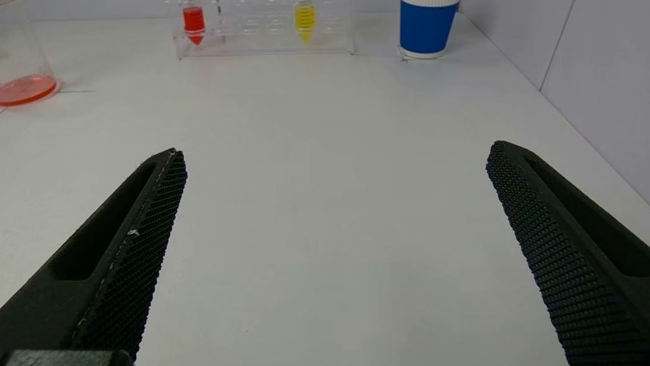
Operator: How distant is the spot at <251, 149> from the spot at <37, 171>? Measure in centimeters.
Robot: 19.1 cm.
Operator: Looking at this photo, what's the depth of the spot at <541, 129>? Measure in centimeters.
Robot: 39.6 cm.
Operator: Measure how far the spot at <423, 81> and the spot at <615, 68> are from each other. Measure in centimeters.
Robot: 18.4 cm.
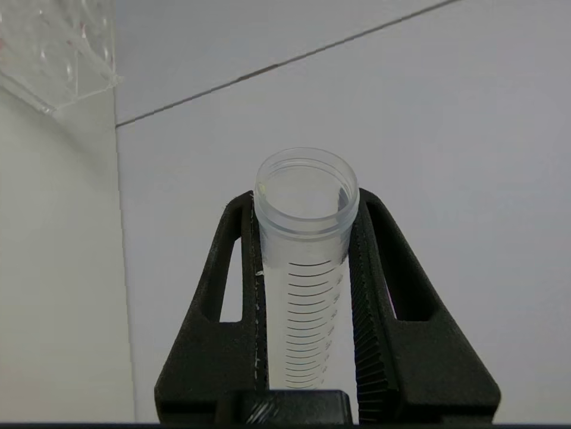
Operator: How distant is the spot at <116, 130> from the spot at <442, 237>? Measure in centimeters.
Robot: 36.0 cm.
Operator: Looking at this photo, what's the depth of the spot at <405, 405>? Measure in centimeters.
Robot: 8.7 cm.
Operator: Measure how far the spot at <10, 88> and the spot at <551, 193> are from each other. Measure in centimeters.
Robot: 42.7 cm.
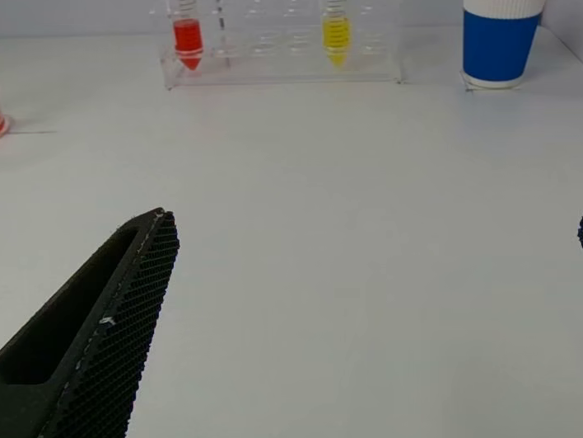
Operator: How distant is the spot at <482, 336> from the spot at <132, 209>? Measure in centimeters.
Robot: 25.0 cm.
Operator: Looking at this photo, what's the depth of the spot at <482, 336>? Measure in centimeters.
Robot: 26.9 cm.
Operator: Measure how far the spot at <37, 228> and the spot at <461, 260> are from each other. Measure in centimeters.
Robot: 28.2 cm.
